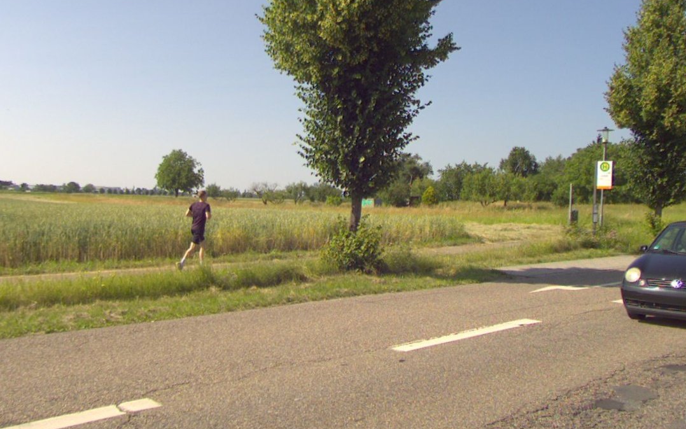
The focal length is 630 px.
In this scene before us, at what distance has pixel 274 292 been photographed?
1147 centimetres

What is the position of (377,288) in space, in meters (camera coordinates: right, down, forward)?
(0.61, 1.34, 12.19)

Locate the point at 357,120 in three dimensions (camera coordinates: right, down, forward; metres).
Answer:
(0.31, -1.99, 14.02)

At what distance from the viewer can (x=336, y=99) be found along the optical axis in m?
14.0

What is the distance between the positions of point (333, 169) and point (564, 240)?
12.0 meters

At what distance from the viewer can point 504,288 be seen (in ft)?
42.1

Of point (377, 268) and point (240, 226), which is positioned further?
point (240, 226)

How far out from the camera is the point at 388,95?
1405 cm

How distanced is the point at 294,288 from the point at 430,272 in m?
4.66

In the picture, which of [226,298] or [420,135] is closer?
[226,298]

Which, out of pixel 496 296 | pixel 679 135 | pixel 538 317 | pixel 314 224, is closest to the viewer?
pixel 538 317

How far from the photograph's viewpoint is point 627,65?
1153 inches

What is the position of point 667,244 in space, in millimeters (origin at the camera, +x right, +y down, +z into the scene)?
(5481, 493, 11562)

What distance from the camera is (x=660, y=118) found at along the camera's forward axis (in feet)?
94.4

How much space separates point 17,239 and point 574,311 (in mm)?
12129

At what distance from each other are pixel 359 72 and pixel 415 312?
5932 millimetres

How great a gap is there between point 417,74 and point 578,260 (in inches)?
360

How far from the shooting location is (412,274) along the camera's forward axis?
14.6m

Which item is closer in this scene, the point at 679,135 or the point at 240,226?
the point at 240,226

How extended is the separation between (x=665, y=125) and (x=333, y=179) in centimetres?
1930

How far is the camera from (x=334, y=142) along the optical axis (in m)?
14.3

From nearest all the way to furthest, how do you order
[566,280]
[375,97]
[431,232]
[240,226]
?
1. [375,97]
2. [566,280]
3. [240,226]
4. [431,232]

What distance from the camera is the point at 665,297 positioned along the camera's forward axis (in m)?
8.97
